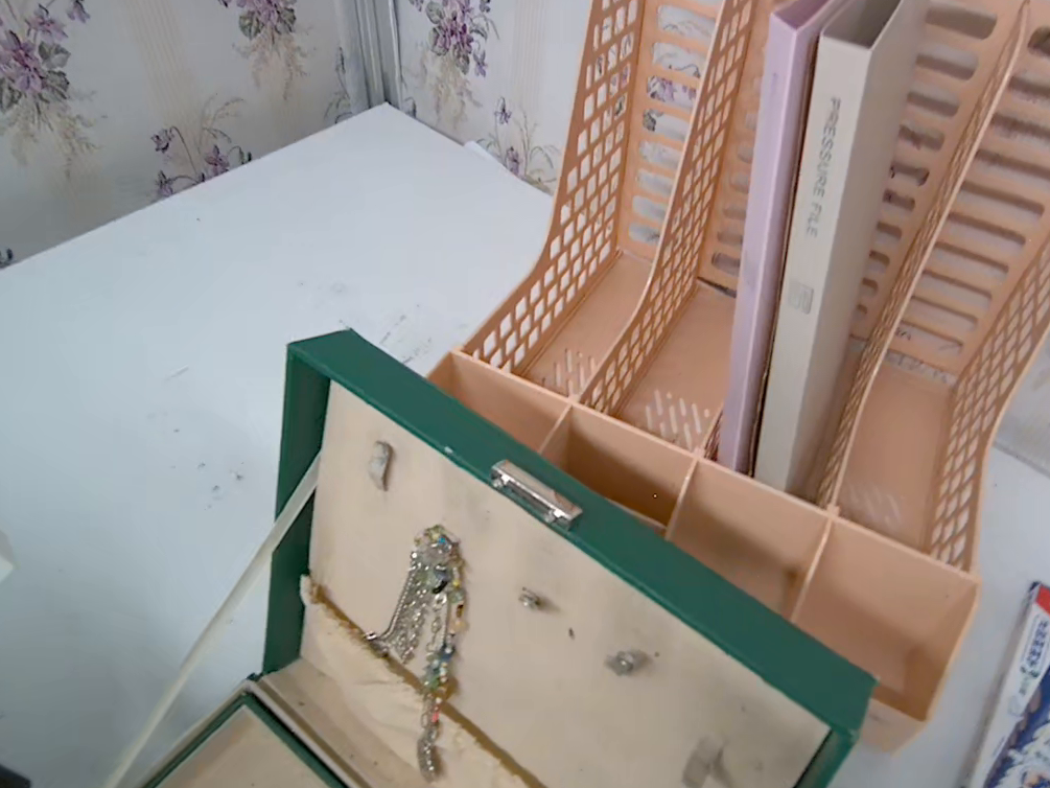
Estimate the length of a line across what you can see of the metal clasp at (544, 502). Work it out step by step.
Actual size ≈ 3.3 cm
Edges: (492, 467), (573, 521)
Size in pixels = √((573 - 492)² + (521 - 467)²) = 97 px
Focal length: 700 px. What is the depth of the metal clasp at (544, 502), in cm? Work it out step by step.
Depth = focal length × actual size / size in pixels = 700 × 3.3 / 97 = 23.8 cm
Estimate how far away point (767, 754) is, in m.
0.225
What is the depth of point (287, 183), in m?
0.672
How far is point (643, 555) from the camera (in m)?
0.225
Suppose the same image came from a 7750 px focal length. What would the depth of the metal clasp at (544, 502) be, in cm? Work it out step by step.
Depth = focal length × actual size / size in pixels = 7750 × 3.3 / 97 = 263.7 cm
